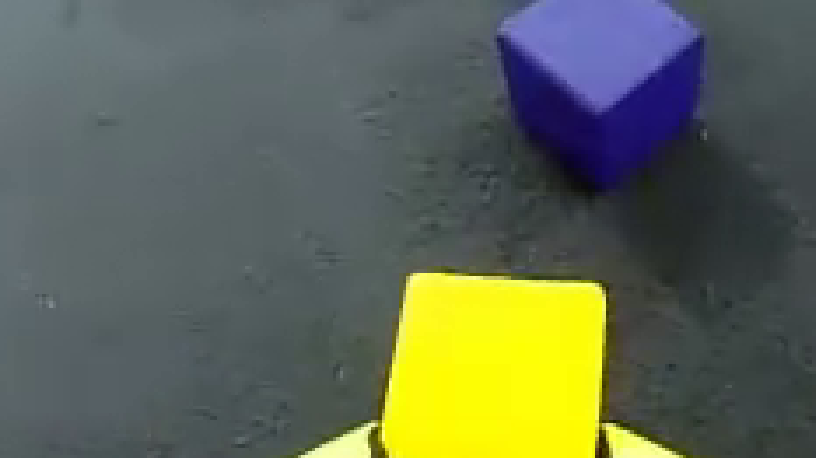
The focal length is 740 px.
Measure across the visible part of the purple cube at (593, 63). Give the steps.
Physical size ≈ 4.0 cm
Opposite edges: (534, 4), (668, 137)
Size in pixels = √((668 - 534)² + (137 - 4)²) = 189 px
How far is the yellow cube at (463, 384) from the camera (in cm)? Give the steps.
Physical size ≈ 3.1 cm
Opposite edges: (388, 380), (602, 393)
Size in pixels = √((602 - 388)² + (393 - 380)²) = 214 px
Distance from the camera = focal length · physical size / size in pixels = 740 · 3.1 / 214 = 10.7 cm
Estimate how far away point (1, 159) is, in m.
0.191
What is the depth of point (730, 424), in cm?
13.1
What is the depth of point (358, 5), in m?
0.199
